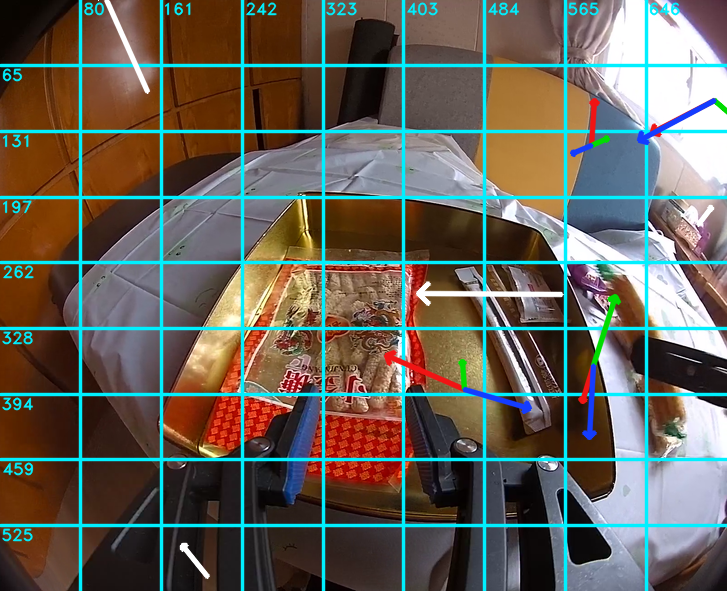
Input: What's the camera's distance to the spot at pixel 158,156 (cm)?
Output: Roughly 60.6 centimetres.
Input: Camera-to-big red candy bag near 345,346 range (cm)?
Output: Roughly 20.1 centimetres.
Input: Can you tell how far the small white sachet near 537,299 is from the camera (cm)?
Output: Roughly 21.9 centimetres.
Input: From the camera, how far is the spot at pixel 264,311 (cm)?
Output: Roughly 23.4 centimetres.
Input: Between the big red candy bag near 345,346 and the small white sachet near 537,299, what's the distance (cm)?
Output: Roughly 17.4 centimetres.
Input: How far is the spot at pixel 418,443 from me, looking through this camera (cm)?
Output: Roughly 8.6 centimetres.
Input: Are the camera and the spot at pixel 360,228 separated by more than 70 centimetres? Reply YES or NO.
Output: NO.
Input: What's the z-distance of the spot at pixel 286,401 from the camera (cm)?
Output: Roughly 17.5 centimetres.
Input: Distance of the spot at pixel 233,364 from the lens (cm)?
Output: Roughly 18.7 centimetres.
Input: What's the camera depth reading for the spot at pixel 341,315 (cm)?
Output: Roughly 22.0 centimetres.
